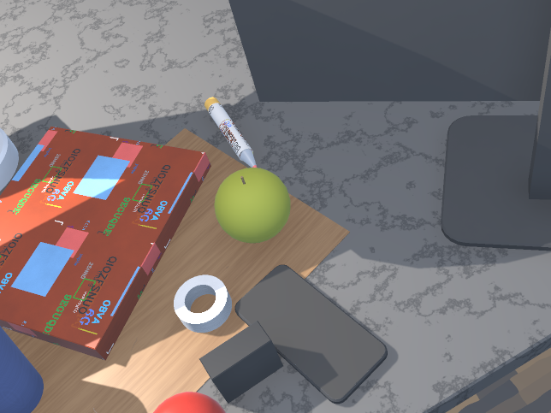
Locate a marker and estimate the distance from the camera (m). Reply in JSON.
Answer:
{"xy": [230, 132], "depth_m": 0.788}

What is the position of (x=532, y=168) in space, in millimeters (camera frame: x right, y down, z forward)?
(242, -35, 631)

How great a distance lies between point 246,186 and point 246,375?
183mm

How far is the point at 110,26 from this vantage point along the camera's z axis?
1.002 metres

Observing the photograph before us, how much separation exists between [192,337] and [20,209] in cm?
27.2

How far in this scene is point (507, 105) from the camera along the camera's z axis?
751 millimetres

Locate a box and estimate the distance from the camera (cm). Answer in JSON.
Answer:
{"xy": [242, 362], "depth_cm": 57.1}

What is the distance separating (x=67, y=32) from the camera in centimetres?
101.7

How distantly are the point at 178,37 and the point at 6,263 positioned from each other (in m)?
0.409

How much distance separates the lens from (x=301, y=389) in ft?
1.965

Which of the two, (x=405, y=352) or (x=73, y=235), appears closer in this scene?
(x=405, y=352)

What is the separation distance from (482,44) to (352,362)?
295mm

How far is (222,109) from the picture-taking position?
0.818m

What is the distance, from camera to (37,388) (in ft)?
2.093

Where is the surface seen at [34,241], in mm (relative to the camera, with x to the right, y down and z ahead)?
(-265, 39, 735)

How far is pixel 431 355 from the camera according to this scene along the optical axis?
594 mm

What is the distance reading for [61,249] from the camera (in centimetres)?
72.1
